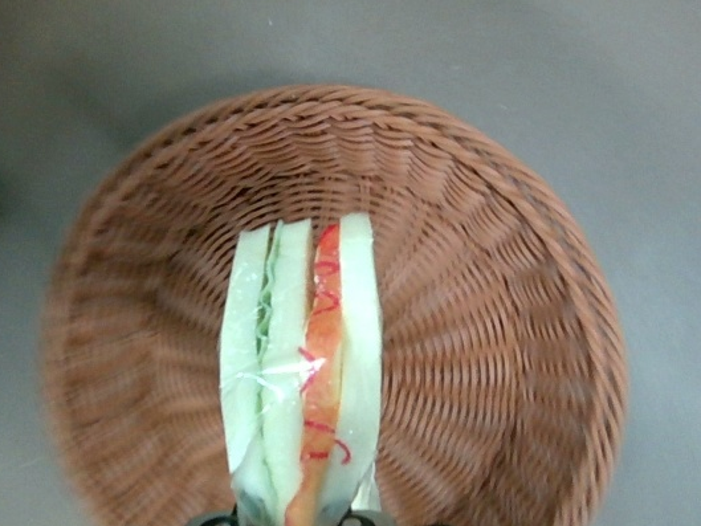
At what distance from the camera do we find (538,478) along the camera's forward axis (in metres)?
0.256

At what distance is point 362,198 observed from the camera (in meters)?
0.274

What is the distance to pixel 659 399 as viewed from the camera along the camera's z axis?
0.921ft

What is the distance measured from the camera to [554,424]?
25.4cm

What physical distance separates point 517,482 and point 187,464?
0.193 metres

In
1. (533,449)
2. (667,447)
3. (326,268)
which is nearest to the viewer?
(326,268)

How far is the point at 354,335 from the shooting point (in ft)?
0.444

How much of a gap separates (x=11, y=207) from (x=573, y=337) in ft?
1.083

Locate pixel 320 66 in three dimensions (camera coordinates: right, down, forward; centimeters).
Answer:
(-1.6, -10.7, 28.6)

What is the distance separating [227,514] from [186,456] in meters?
0.214

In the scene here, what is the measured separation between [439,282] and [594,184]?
99 mm

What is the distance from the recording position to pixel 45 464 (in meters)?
0.339

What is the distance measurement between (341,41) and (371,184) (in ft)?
0.264

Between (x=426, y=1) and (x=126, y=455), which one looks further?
(x=126, y=455)

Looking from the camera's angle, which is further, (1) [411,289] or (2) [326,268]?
(1) [411,289]

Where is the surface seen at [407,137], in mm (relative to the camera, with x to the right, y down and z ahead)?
(26, -57, 234)

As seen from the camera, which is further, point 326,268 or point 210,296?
point 210,296

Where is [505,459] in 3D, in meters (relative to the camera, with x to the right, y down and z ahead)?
(0.086, 0.109, 0.278)

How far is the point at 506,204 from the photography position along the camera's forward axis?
23.1 cm

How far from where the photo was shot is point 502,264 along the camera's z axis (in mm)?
265

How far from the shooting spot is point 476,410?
281mm

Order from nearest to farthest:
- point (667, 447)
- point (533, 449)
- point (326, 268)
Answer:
point (326, 268) < point (533, 449) < point (667, 447)

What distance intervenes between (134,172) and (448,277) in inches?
6.49
